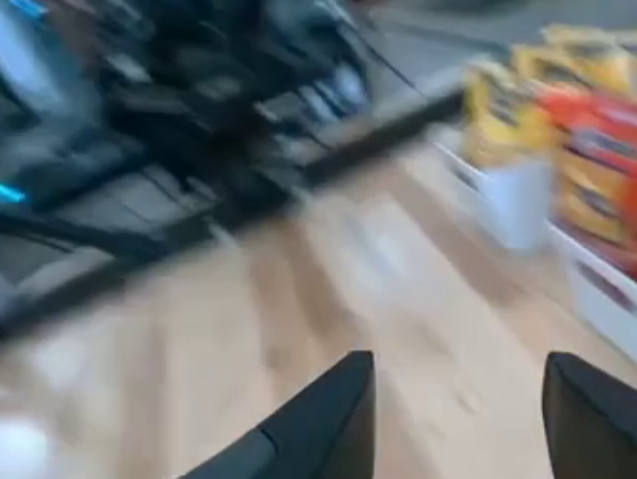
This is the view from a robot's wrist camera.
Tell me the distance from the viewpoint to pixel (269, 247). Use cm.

63.5 centimetres

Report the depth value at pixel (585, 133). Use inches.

12.3 inches

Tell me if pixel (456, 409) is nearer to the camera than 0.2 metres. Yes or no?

no

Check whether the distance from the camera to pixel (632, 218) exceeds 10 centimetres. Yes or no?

yes

